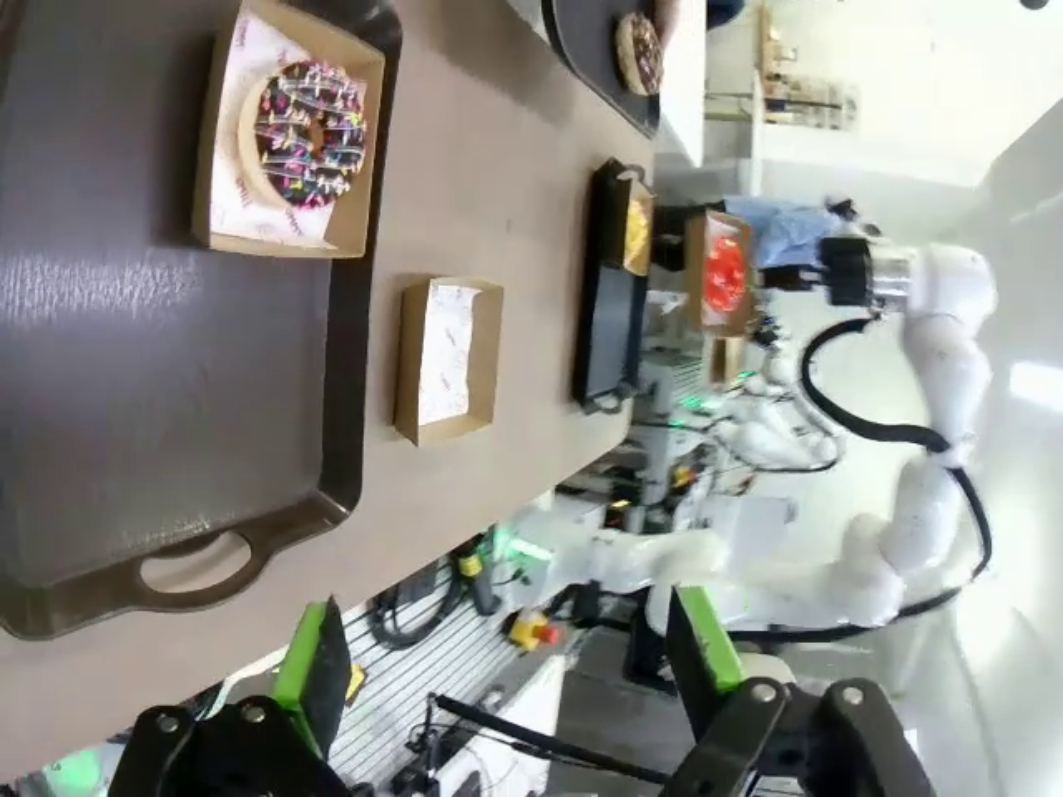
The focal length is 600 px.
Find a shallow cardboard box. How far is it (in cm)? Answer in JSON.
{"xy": [416, 298], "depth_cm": 47.9}
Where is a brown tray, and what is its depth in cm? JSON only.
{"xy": [183, 389], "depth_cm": 31.0}
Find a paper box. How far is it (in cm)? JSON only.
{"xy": [268, 37], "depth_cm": 28.6}
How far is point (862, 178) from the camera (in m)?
3.599
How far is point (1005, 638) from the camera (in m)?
2.220
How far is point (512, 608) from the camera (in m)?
1.169
